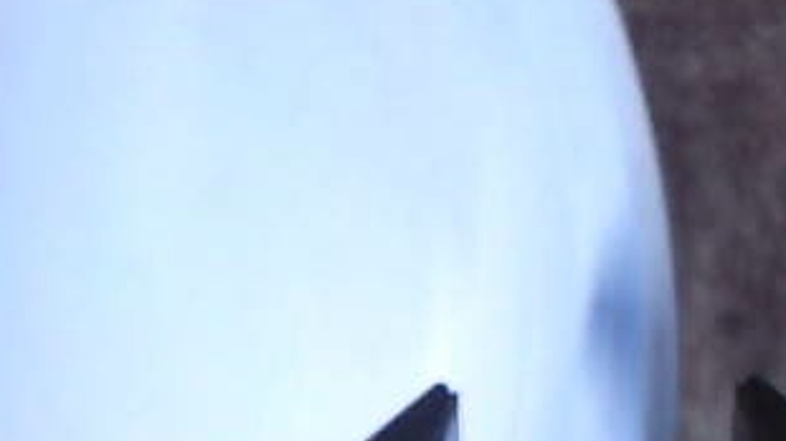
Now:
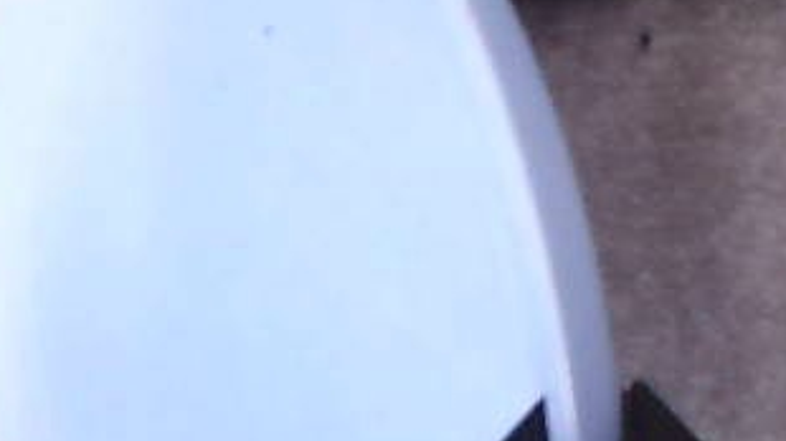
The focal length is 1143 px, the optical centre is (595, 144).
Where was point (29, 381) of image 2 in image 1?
out of view
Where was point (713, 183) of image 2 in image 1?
out of view
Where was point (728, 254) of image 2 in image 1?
[779, 83]
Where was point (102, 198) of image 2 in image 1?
out of view
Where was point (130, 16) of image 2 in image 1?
out of view
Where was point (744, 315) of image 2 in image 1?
out of view
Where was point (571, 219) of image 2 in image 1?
moved
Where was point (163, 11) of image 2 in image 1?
out of view
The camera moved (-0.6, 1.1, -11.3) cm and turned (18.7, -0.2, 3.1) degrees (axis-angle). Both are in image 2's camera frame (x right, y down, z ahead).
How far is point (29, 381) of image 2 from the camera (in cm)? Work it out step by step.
Same point in image 1: out of view, so can't triangulate
Depth by eye ≈ 20.7 cm
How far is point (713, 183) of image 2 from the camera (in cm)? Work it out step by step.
Same point in image 1: out of view, so can't triangulate
Depth by eye ≈ 24.4 cm
